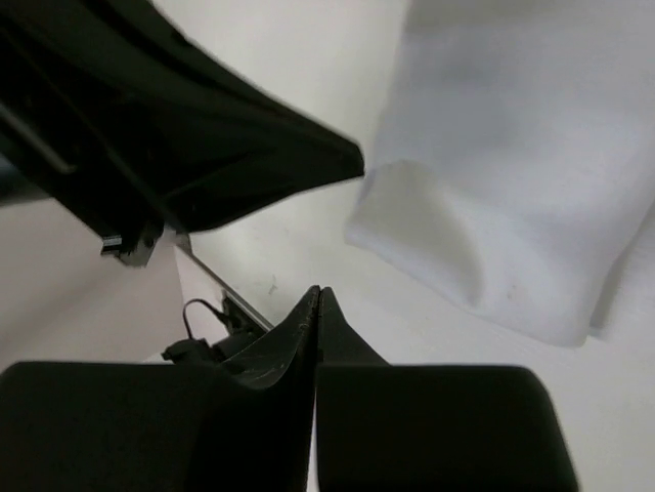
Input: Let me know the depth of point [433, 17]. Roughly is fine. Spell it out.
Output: Twenty-five centimetres.
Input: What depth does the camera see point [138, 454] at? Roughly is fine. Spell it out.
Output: Three centimetres.
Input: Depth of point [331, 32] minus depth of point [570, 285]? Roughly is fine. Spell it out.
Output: Eight centimetres.
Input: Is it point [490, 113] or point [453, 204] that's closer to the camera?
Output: Point [490, 113].
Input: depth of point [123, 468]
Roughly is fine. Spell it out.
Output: Three centimetres.
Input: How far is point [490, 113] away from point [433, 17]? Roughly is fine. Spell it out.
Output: Seven centimetres.
